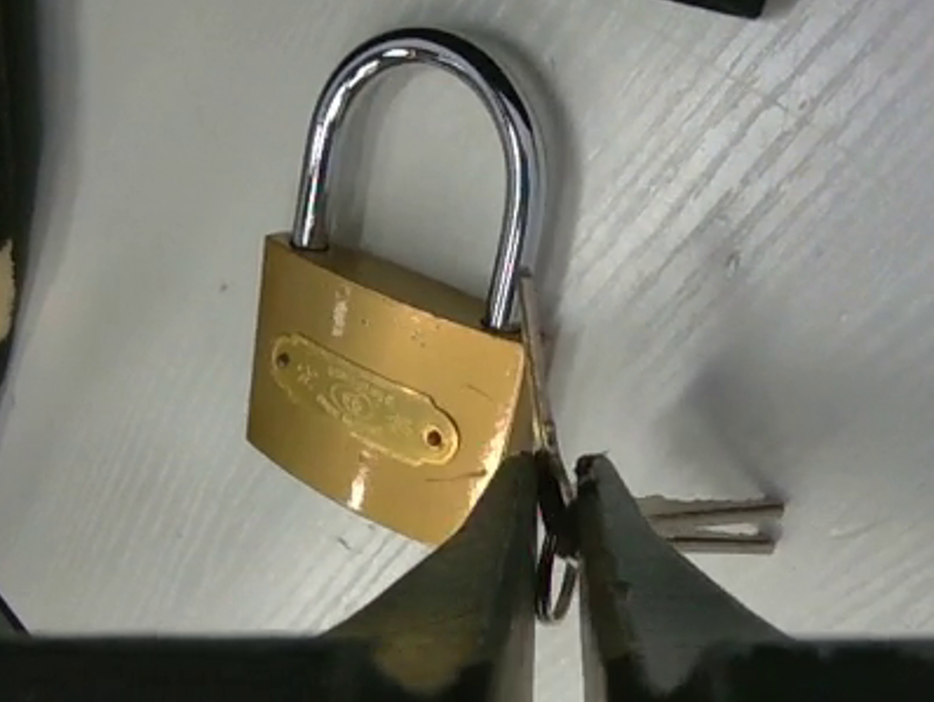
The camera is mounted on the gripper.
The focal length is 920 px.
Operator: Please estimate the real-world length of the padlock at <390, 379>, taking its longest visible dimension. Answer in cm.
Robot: 9.8 cm.
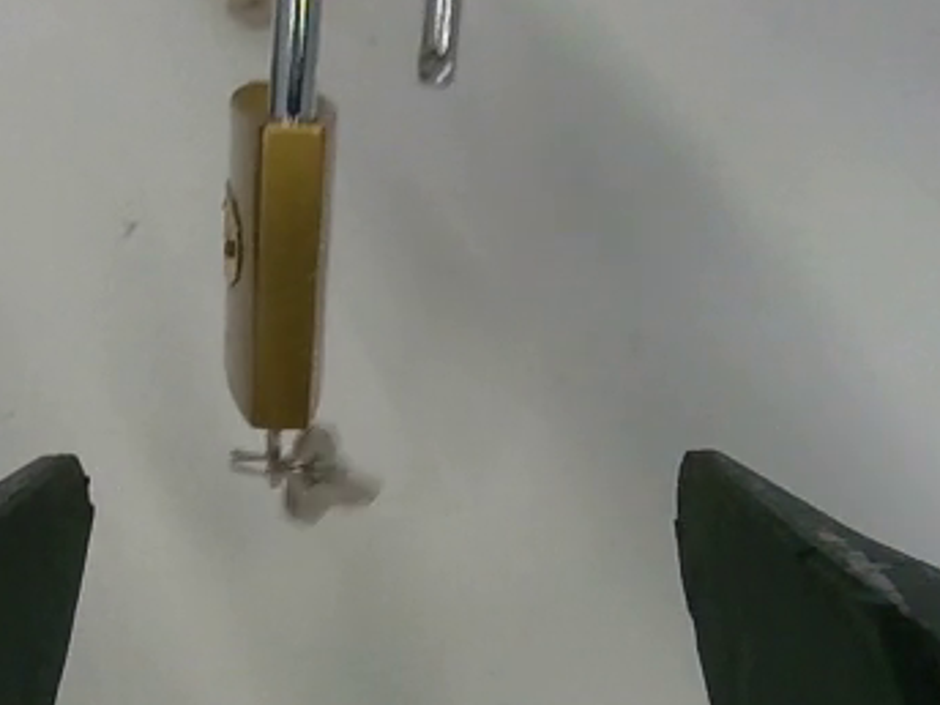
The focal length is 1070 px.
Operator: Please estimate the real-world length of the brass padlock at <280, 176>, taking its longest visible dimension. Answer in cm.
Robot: 4.5 cm.
